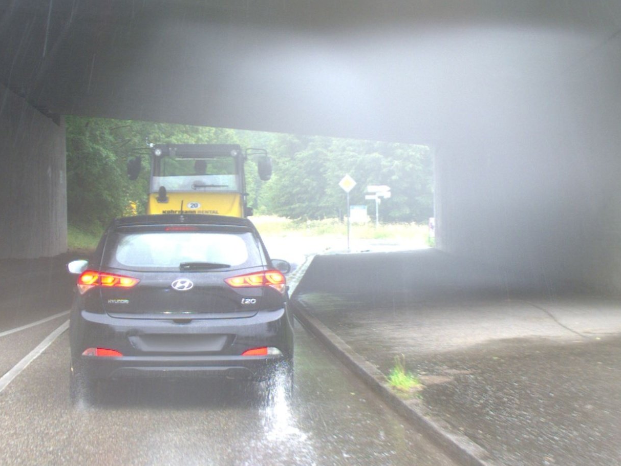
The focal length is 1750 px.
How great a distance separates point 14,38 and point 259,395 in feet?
115

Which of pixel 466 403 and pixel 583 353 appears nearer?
pixel 466 403

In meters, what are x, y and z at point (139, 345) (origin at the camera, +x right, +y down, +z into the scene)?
(-1.23, 0.81, 12.61)

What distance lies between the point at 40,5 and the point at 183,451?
32732mm

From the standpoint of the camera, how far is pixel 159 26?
44.3 meters

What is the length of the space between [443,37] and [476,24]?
5.61 metres

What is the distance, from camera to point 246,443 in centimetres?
1254

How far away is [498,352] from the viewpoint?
54.9 ft

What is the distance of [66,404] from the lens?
12.6 metres

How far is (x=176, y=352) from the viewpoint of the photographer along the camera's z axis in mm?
12661

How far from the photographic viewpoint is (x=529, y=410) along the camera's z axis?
39.2 feet

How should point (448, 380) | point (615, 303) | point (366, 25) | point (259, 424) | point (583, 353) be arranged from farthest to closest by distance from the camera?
point (366, 25), point (615, 303), point (583, 353), point (448, 380), point (259, 424)

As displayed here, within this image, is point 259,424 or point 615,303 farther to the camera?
point 615,303

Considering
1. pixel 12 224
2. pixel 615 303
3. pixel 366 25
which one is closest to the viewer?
pixel 615 303

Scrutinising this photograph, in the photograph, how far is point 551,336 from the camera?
1852 cm

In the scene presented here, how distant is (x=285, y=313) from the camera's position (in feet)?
41.7

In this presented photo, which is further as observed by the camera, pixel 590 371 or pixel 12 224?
pixel 12 224

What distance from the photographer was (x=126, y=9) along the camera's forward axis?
143 ft

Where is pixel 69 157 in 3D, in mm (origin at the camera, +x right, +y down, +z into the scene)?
(-8404, -2623, 60917)

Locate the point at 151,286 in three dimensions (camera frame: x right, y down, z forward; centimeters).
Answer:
(-115, 38, 1267)

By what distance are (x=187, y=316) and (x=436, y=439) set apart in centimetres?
230

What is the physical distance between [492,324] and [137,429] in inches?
334

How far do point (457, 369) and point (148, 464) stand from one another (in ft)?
16.7
